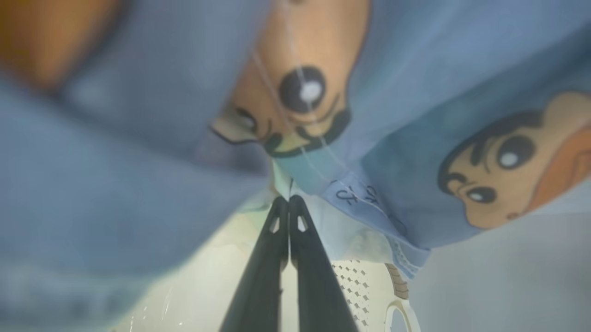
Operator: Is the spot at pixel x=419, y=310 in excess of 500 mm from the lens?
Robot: No.
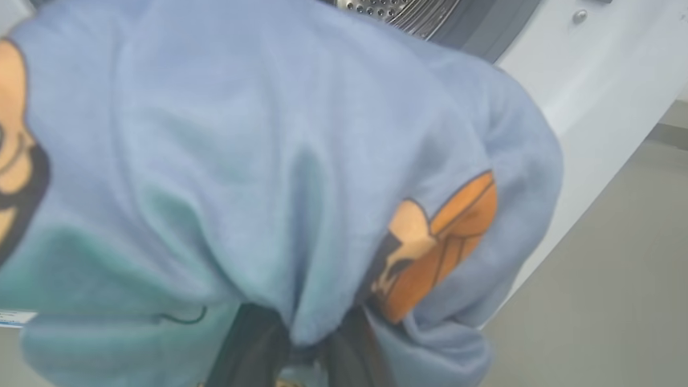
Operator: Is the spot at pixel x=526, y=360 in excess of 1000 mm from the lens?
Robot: No.
